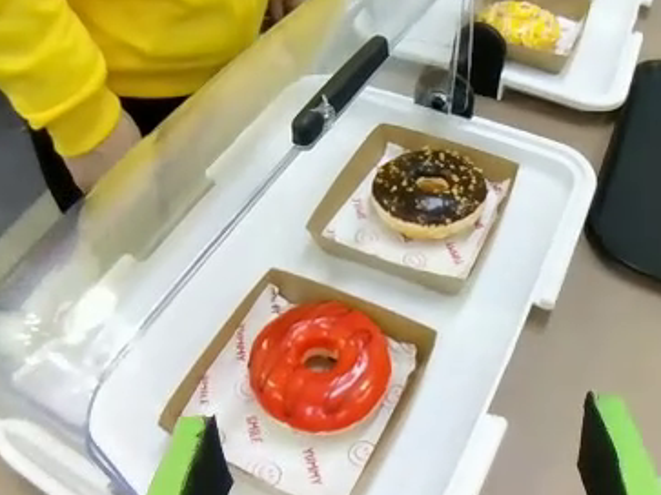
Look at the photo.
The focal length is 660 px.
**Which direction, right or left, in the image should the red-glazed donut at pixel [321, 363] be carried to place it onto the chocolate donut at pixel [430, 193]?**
right

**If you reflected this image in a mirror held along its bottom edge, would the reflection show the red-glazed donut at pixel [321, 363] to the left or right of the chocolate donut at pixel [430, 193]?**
left

